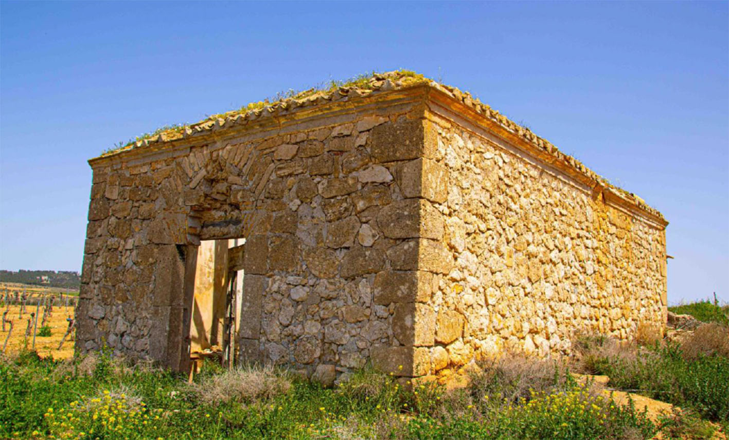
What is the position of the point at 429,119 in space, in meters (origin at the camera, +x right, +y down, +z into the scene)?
(0.66, -1.01, 5.91)

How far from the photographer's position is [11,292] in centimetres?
3691

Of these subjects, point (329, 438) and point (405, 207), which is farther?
point (405, 207)

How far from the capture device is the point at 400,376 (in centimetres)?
553

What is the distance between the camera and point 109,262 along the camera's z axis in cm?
866

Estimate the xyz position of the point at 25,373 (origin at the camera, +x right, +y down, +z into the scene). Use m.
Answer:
(-3.91, 1.77, 6.79)

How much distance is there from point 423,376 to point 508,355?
1.65 m

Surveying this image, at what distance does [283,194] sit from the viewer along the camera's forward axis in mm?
6773

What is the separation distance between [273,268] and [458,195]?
2229 millimetres

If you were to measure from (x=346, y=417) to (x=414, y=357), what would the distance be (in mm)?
824

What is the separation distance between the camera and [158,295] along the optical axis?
25.8ft

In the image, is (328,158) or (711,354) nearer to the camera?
(328,158)

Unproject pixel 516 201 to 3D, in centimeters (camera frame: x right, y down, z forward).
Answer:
(191, -24, 739)

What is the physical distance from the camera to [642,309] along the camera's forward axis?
11242 millimetres

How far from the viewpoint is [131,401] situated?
18.5 feet

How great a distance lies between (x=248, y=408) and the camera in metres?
5.33

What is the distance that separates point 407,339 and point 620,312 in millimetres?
6110

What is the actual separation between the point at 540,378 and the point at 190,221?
4728 millimetres

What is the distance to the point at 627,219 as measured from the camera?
10945 millimetres

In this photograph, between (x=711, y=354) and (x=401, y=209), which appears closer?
(x=401, y=209)

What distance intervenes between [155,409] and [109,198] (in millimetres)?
4204

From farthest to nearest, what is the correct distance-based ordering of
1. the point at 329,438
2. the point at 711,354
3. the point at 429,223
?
the point at 711,354, the point at 429,223, the point at 329,438

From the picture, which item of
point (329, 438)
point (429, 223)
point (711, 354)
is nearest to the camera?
point (329, 438)
